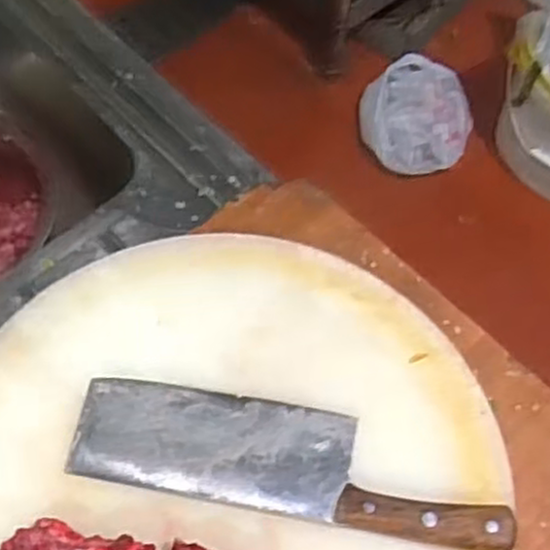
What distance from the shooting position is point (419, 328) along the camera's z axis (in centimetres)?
62.2

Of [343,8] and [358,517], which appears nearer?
[358,517]

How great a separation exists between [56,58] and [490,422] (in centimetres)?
58.7

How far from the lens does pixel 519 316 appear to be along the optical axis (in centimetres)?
192.2

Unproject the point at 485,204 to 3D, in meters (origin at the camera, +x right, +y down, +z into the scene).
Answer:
(0.483, -0.158, 1.865)

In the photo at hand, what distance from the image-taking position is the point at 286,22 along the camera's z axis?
6.444 feet

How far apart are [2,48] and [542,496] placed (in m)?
0.799

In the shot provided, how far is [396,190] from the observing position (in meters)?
1.867

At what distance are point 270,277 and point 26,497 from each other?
25.3 centimetres

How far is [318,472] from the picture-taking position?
54.6 centimetres

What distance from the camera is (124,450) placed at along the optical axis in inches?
22.16

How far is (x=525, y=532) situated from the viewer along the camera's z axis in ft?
1.917

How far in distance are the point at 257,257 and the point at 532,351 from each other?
1446mm

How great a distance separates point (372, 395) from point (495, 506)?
0.117m

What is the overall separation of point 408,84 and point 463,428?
53.09 inches

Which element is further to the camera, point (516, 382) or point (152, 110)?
point (152, 110)

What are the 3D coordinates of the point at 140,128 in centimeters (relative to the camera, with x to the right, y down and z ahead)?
(-13.9, -14.9, 81.8)

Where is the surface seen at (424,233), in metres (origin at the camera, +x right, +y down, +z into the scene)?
(0.353, -0.094, 1.905)

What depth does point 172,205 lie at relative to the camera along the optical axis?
30.68 inches

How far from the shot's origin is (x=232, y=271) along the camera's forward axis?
62.4 cm

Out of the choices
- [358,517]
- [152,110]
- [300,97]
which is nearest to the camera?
[358,517]

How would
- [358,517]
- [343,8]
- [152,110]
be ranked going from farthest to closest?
[343,8]
[152,110]
[358,517]

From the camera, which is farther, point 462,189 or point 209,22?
point 209,22
